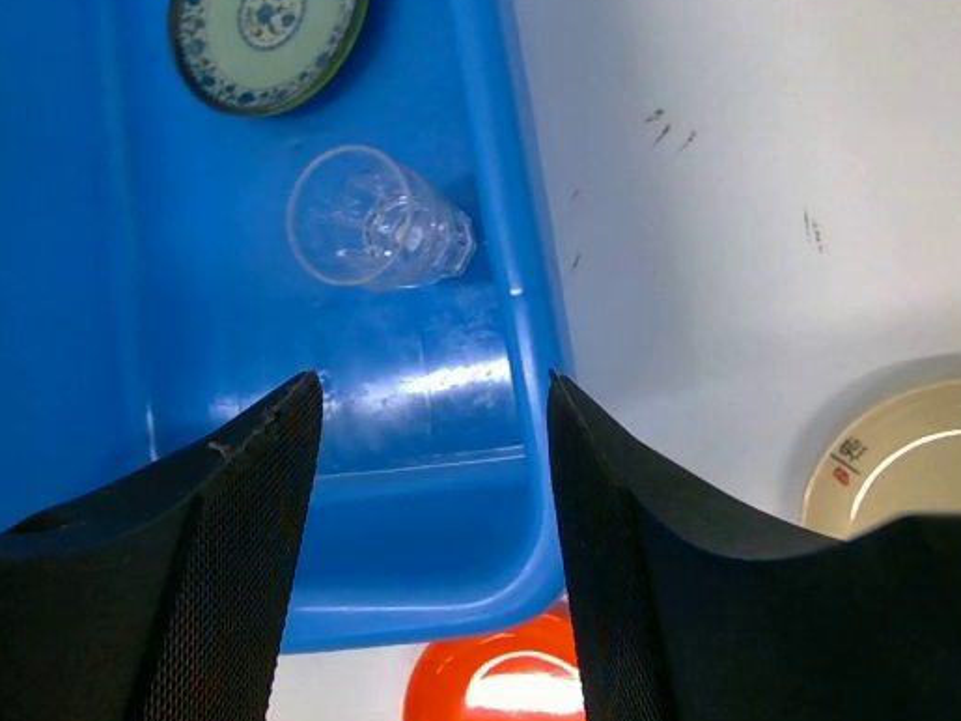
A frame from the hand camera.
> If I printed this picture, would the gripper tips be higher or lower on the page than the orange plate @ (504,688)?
The gripper tips are higher in the picture.
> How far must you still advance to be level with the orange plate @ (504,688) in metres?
Close to 0.013 m.
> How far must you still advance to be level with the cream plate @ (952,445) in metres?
Close to 0.078 m.
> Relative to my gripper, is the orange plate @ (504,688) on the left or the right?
Right for the orange plate @ (504,688).
